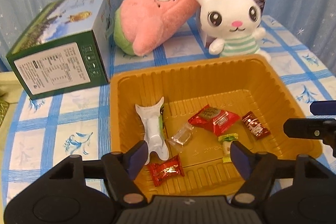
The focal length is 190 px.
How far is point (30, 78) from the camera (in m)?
0.282
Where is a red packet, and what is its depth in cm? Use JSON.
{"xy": [214, 119], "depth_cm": 27.4}
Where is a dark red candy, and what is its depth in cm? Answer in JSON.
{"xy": [256, 127], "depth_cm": 29.2}
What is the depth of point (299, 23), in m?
0.618
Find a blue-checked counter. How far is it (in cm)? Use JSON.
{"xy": [54, 120], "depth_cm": 29.5}
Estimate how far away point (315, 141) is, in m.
0.221
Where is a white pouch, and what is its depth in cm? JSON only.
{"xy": [153, 130], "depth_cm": 26.9}
